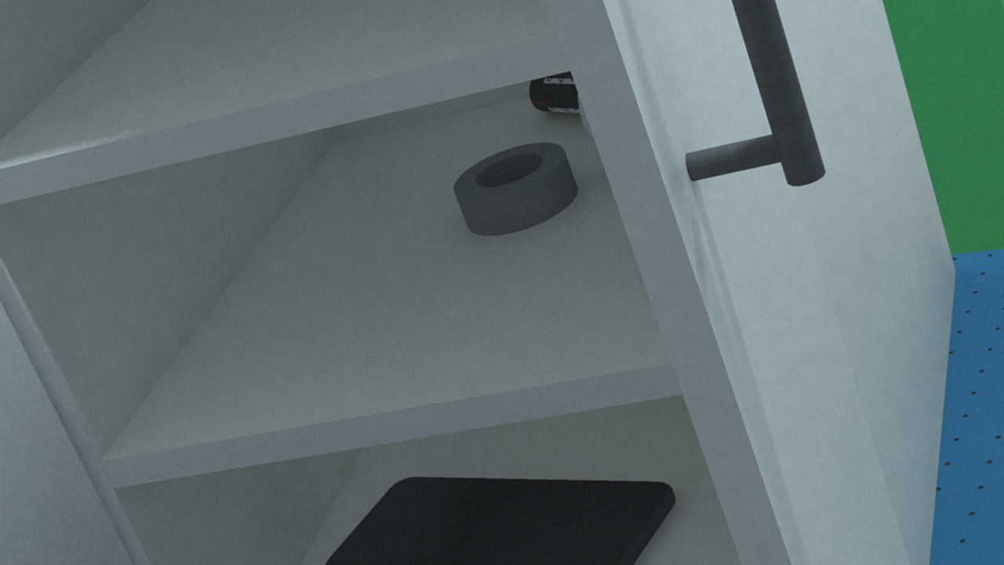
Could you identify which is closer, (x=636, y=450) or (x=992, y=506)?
(x=992, y=506)

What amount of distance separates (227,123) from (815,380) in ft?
0.765

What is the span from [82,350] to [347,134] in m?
0.289

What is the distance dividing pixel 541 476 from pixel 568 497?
0.044 metres

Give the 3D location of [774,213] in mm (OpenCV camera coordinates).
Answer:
(87, -22, 624)

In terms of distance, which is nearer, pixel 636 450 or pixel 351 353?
pixel 351 353

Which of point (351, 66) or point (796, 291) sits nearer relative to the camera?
point (796, 291)

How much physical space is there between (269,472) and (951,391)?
12.80 inches

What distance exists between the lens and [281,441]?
0.775 m

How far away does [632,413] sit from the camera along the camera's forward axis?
966mm

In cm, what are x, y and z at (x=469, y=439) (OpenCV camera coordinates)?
(-1.7, 8.0, 99.9)

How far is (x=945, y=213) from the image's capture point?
7.918ft

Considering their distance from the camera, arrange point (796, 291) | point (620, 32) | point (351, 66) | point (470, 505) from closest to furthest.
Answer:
point (620, 32)
point (796, 291)
point (351, 66)
point (470, 505)

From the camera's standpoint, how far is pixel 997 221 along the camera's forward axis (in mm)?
2391

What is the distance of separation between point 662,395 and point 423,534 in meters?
0.229

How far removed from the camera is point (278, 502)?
36.79 inches

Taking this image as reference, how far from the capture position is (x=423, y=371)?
0.776 metres

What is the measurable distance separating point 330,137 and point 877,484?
45.4 centimetres

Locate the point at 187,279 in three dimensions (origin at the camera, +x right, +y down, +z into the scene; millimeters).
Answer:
(-144, -1, 894)

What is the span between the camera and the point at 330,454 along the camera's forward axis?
0.993 meters

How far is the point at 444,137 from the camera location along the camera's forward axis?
39.75 inches

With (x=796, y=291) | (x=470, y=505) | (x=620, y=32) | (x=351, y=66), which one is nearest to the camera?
(x=620, y=32)

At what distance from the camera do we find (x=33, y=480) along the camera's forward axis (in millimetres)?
791
